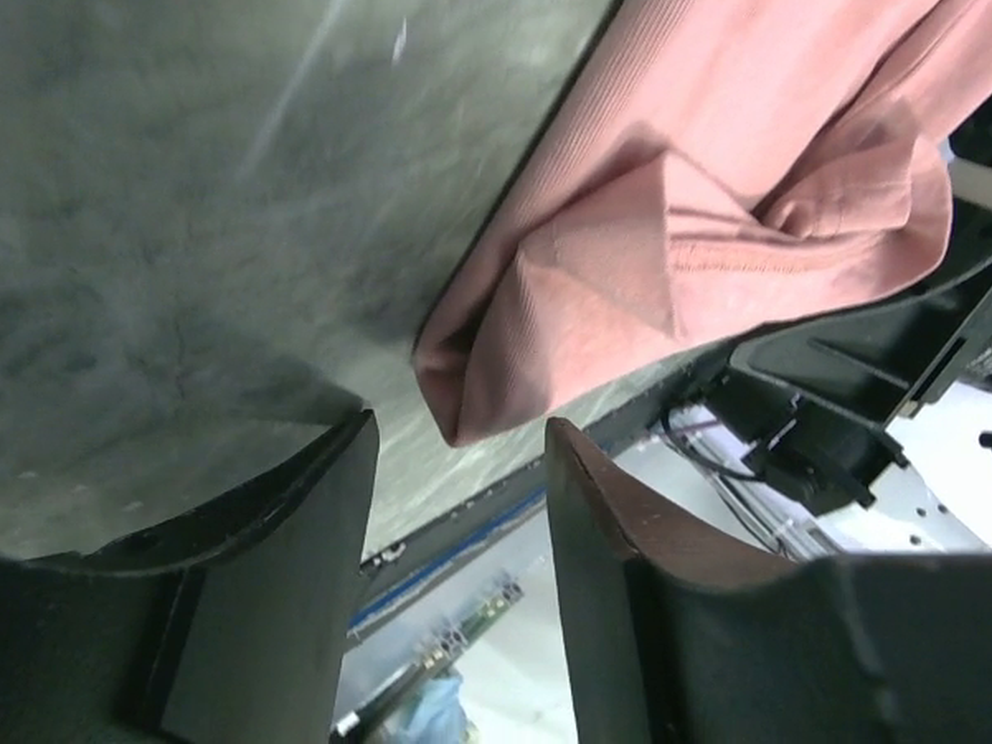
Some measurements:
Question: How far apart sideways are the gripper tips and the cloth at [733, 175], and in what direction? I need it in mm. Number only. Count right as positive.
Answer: 75

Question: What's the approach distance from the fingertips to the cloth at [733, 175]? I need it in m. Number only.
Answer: 0.072

